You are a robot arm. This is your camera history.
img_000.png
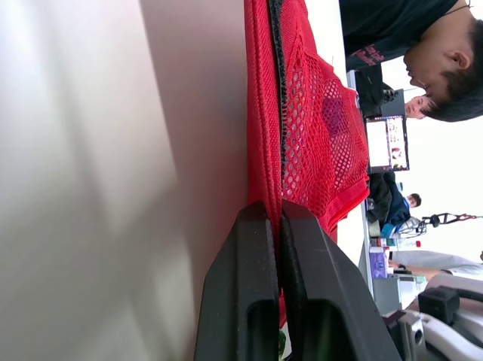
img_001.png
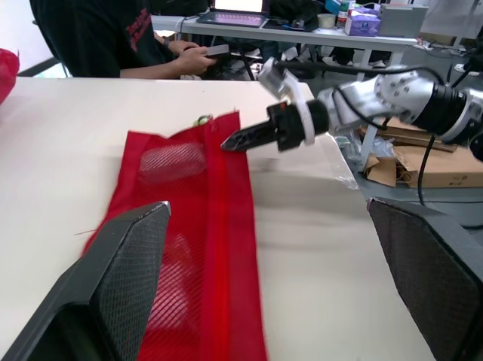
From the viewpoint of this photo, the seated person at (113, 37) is 79 centimeters away.
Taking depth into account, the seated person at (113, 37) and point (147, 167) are 61 centimeters apart.
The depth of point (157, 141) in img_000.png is 9 centimeters.
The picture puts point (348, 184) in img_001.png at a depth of 40 centimeters.
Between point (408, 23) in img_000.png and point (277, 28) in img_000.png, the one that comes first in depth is point (277, 28) in img_000.png.
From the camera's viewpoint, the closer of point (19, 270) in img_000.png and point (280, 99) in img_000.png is point (19, 270) in img_000.png.
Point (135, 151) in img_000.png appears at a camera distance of 9 centimeters.
